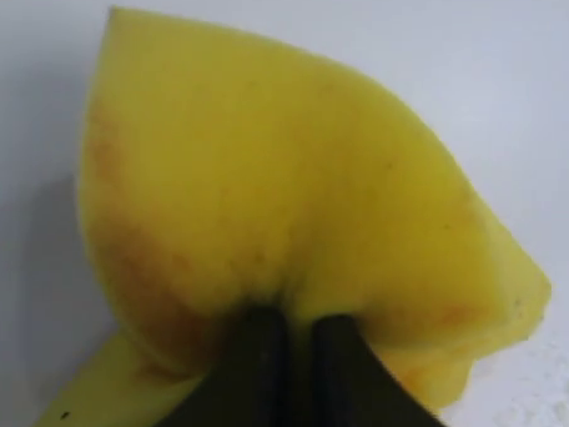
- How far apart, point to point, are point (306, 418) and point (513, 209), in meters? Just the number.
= 0.117
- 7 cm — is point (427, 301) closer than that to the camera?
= no
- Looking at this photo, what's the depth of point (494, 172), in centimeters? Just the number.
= 19.4
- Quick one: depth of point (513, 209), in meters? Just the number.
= 0.192
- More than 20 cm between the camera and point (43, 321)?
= no
